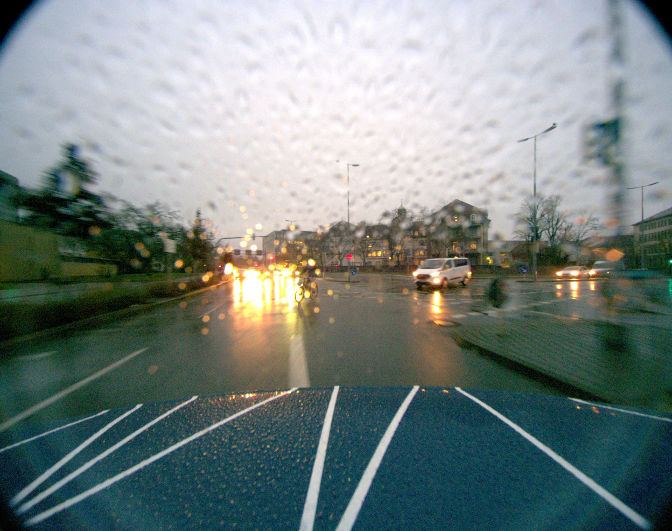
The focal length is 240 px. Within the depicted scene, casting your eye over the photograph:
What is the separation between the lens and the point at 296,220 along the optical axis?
178 feet

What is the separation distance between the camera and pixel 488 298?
444cm

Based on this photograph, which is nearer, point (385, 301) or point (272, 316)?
point (272, 316)

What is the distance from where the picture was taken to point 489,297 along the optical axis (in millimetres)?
4431

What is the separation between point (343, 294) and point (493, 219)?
71302 mm

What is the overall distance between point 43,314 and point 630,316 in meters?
12.7

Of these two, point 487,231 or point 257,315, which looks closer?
point 257,315

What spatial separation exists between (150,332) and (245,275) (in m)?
30.8

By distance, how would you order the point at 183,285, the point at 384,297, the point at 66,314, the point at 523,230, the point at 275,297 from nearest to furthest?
the point at 66,314 → the point at 384,297 → the point at 275,297 → the point at 183,285 → the point at 523,230

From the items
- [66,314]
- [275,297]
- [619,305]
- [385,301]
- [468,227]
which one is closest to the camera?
[619,305]

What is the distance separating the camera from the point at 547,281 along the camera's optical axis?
1895cm

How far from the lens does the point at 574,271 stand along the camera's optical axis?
2769cm

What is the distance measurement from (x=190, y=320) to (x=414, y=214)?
206 feet

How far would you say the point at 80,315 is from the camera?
7193 millimetres

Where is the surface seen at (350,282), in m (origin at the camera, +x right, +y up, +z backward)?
(1.35, -1.39, -23.37)

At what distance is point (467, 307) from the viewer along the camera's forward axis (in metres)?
9.22

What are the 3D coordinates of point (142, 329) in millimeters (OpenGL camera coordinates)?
(-5641, -1789, -6837)

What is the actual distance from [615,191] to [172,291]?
1744 cm

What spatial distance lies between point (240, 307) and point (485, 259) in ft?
246

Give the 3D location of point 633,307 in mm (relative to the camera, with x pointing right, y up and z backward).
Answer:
(4588, -612, -3654)

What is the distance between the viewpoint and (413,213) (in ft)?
206

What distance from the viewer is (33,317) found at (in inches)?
218

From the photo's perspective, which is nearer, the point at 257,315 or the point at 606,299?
the point at 606,299
